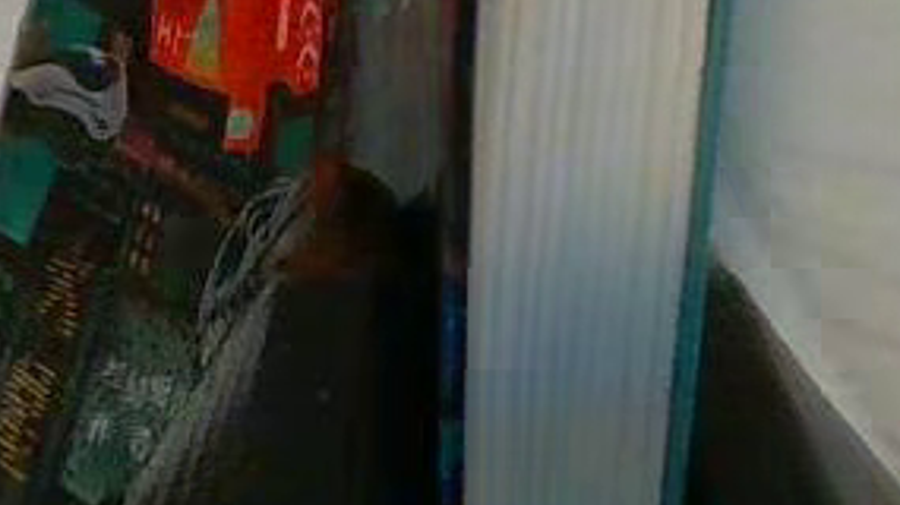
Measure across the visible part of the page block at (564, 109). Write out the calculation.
True size ≈ 1.1 cm
Endpoints: (475, 103), (695, 120)
Apparent size = √((695 − 475)² + (120 − 103)²) = 221 px
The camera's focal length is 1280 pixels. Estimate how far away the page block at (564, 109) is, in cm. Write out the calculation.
Depth = focal length × true size / apparent size = 1280 × 1.1 / 221 = 6.4 cm
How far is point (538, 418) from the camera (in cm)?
6.2
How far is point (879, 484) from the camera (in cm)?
6.3
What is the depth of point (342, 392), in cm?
6.5
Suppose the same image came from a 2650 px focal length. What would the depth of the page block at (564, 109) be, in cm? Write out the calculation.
Depth = focal length × true size / apparent size = 2650 × 1.1 / 221 = 13.2 cm
